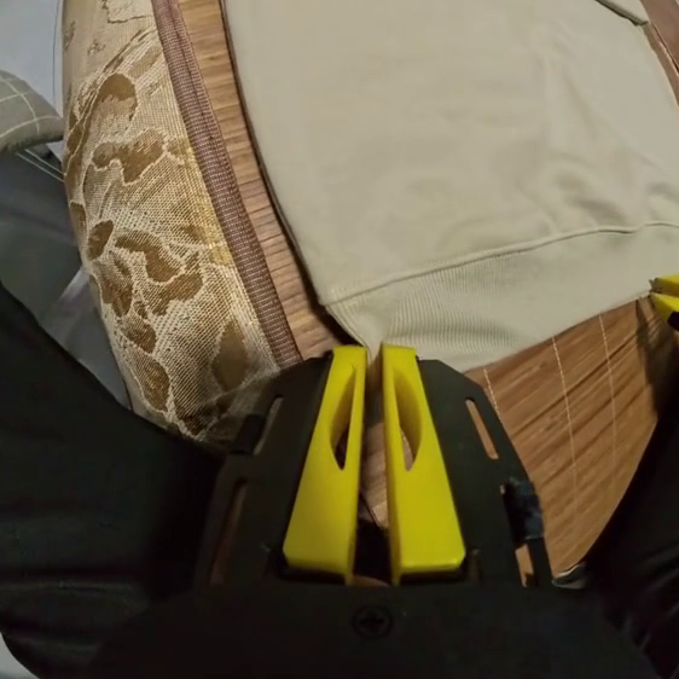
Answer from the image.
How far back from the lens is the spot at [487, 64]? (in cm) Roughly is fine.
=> 19
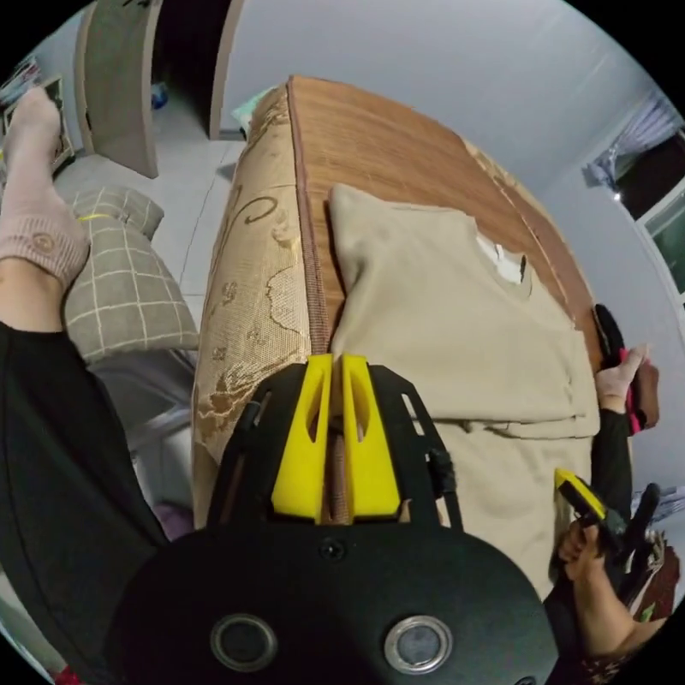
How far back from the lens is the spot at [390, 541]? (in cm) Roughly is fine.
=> 4
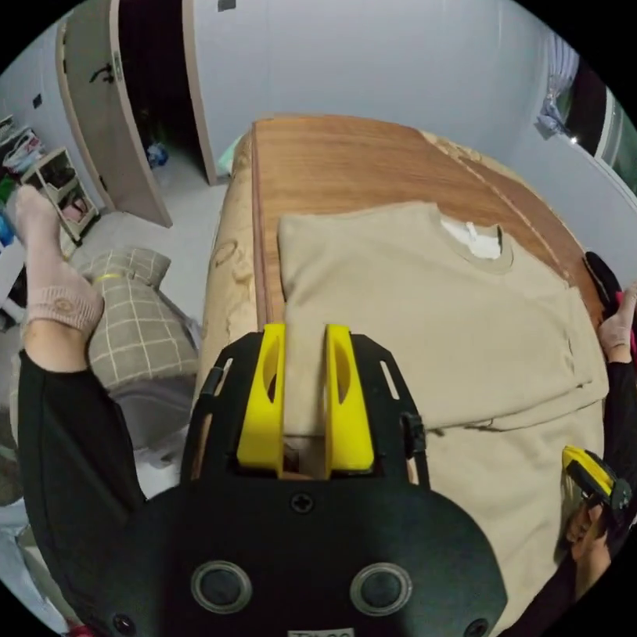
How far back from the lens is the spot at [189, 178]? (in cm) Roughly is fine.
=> 147
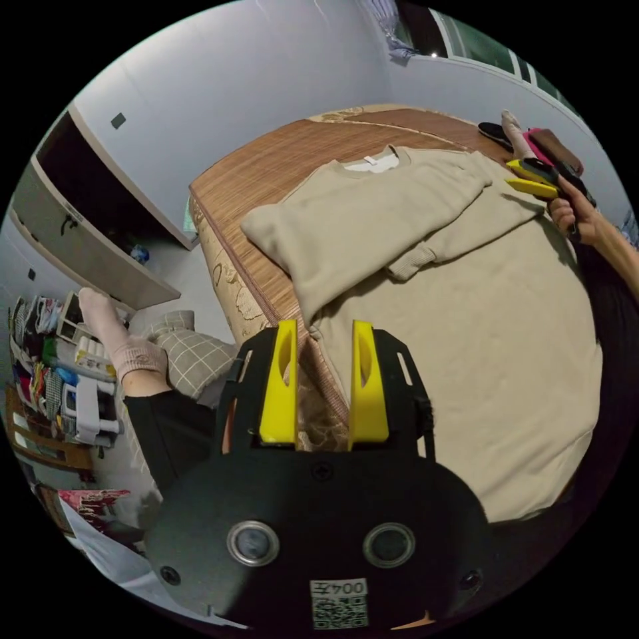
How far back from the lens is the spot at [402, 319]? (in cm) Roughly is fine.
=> 20
